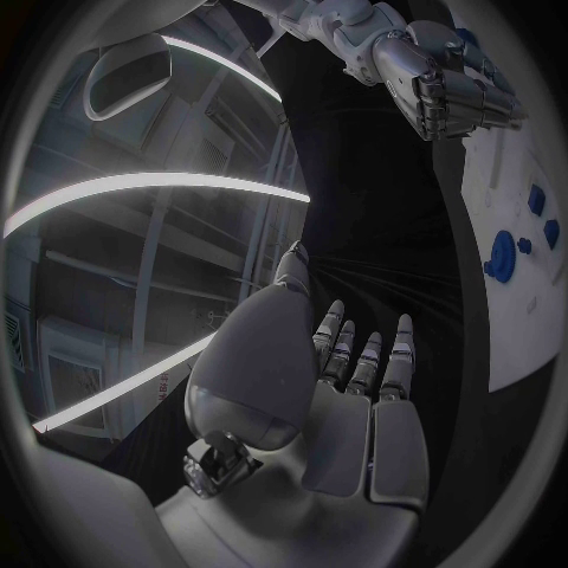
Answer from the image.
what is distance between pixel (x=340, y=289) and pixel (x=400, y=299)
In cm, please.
About 42.3 centimetres

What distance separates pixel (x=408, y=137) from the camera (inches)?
About 26.9 inches

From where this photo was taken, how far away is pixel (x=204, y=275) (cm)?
About 227.8 centimetres

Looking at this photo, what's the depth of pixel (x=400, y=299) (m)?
About 0.791 metres

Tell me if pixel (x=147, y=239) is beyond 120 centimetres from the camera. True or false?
True

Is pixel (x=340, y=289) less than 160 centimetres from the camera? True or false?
True

